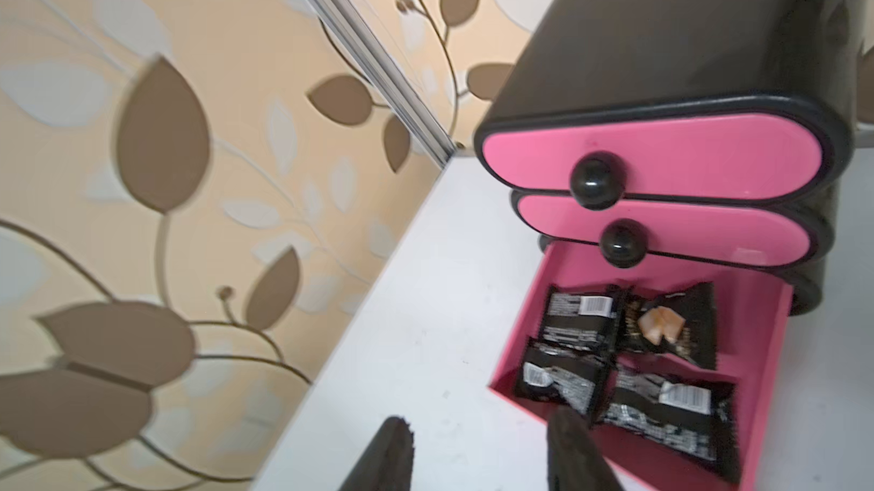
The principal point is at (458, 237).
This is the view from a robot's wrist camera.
Assuming the axes x right, y down, z forward, what is the location of the round black knob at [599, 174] in centimeters relative to the camera?
(6.7, -2.9, 19.2)
What would the coordinates of the black cookie packet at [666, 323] be in the camera's reference frame (x right, y down, z forward), in centimeters?
(13.3, 5.9, 24.7)
